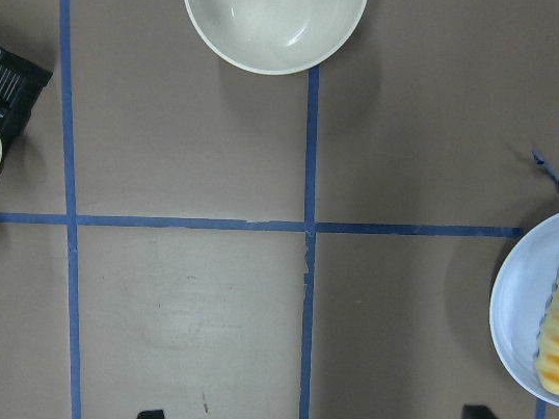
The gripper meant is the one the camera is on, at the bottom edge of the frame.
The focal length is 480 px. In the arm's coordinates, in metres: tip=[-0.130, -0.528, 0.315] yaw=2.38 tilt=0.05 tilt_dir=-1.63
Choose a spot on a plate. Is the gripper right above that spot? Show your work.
Plate: pixel (525, 282)
Going straight down, the gripper lands at: (297, 277)
Error right in the picture ≈ 0.221 m
Error up in the picture ≈ -0.007 m
Picture right, in the arm's axes = (cos(yaw), sin(yaw)) = (cos(2.38), sin(2.38)) = (-0.724, 0.690)
Picture up, in the arm's axes = (-sin(yaw), cos(yaw)) = (-0.690, -0.724)
Move = error right * picture right + error up * picture up = 0.221 * (-0.724, 0.690) + (-0.007) * (-0.690, -0.724) = (-0.155, 0.158) m
New position = tip + move = (-0.130, -0.528) + (-0.155, 0.158) = (-0.285, -0.370) m
Length of the move = sqrt((-0.155)^2 + 0.158^2) = 0.221 m
Lined up (within 0.02 m)? 0.221 >= 0.02, so no
